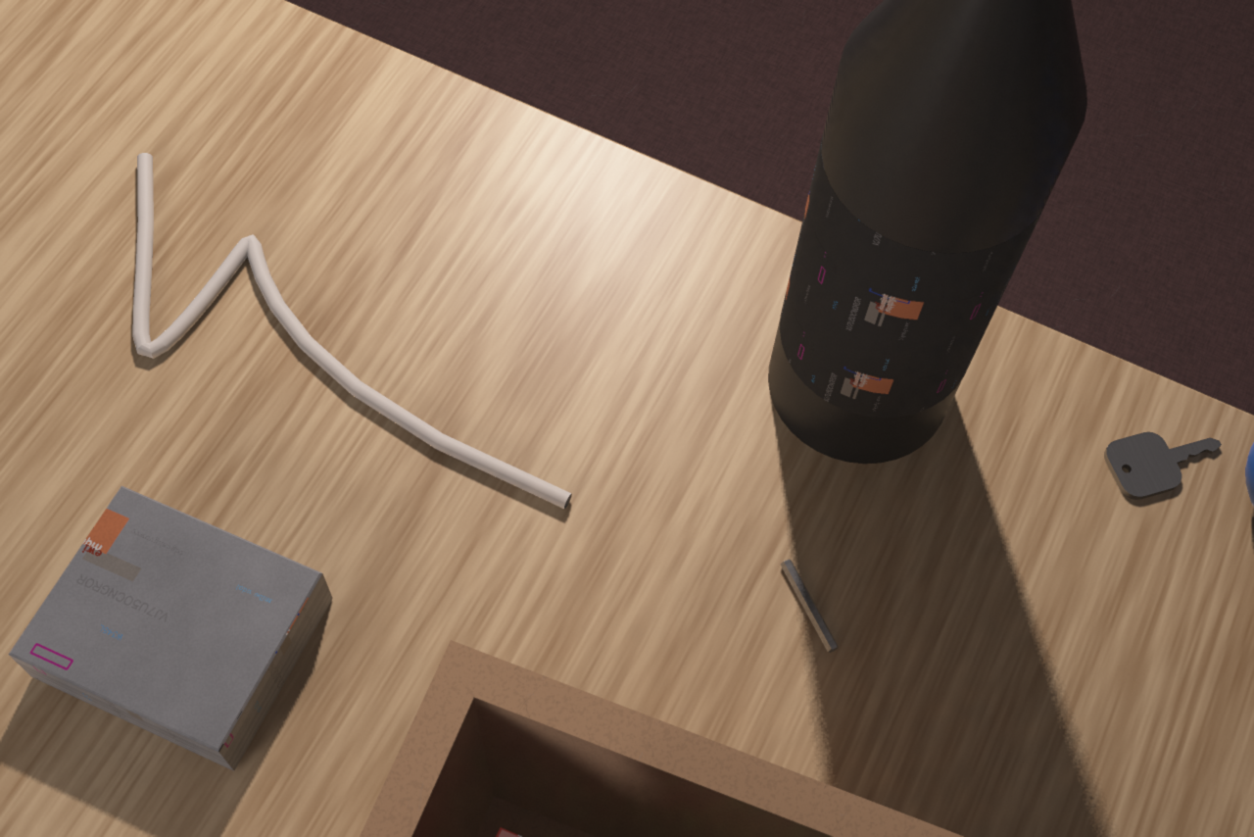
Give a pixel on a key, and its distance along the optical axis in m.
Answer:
[1150,463], 0.595 m

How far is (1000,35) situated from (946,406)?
0.204 metres

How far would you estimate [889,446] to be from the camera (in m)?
0.581

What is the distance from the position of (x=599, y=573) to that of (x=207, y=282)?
210mm

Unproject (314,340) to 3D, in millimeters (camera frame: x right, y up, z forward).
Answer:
(-129, 32, 607)

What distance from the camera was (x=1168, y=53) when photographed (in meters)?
1.911

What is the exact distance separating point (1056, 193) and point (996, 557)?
4.337 feet

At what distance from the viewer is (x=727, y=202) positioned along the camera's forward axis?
0.653 m

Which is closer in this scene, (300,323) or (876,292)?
(876,292)

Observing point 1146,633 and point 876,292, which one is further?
point 1146,633

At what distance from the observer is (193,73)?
678 mm

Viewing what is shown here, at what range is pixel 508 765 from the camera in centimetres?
47.6

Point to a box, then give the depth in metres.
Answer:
(174, 626), 0.524 metres

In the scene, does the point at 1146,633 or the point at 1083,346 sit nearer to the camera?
the point at 1146,633

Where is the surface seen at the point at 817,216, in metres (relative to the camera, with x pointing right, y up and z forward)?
(0.064, 0.068, 0.492)

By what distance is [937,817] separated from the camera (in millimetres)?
528

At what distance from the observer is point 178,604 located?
52.8 cm

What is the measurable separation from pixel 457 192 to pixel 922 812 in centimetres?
32.7

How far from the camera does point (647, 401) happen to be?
0.604 m
